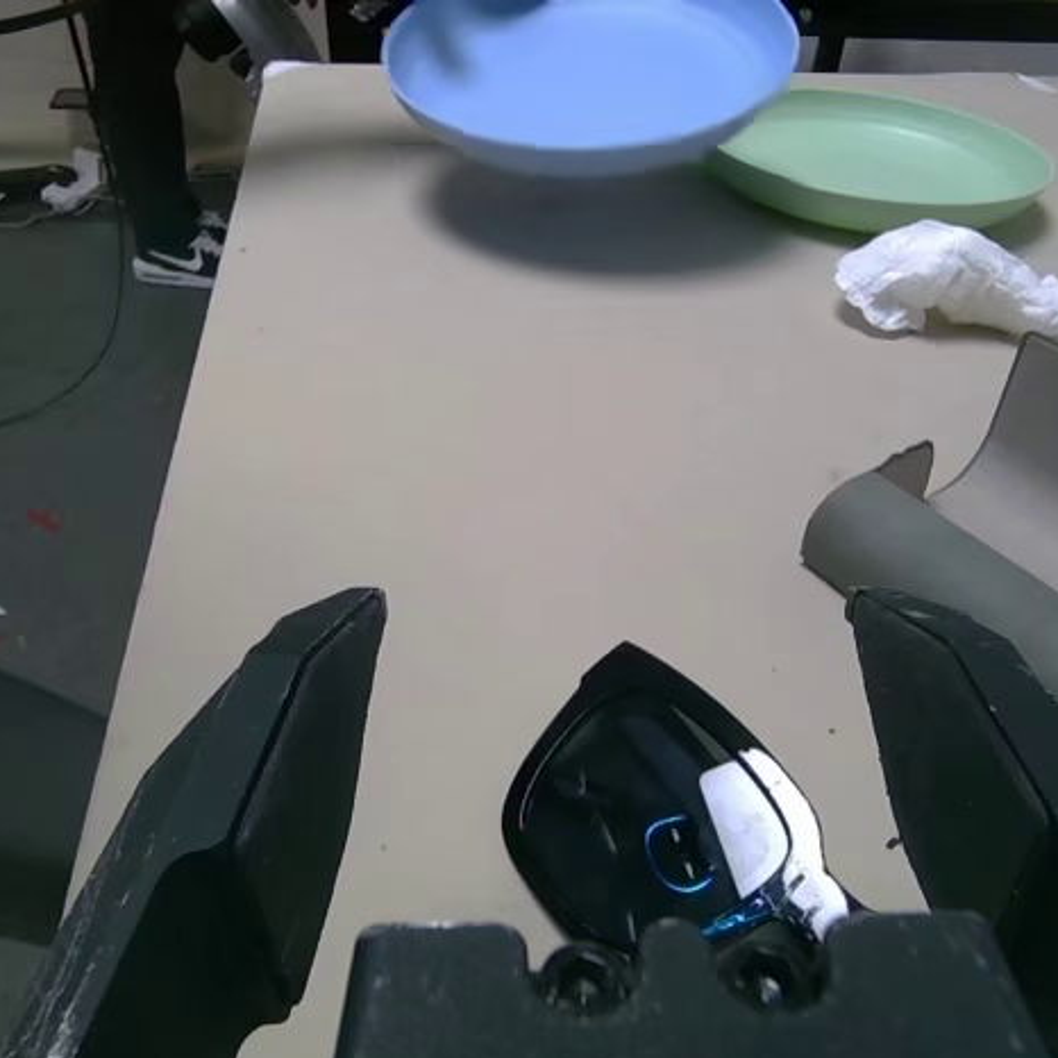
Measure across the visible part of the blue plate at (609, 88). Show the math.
Real size: about 17.3 cm
Edges: (393, 88), (784, 88)
Apparent size = 784 - 393 = 391 px
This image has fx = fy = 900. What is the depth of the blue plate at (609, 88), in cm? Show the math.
Distance = focal length * real size / apparent size = 900 * 17.3 / 391 = 39.8 cm
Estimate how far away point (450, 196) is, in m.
0.45
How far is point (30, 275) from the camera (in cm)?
196.8
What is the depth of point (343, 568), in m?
0.25
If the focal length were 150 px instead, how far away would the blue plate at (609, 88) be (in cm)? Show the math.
Distance = focal length * real size / apparent size = 150 * 17.3 / 391 = 6.6 cm
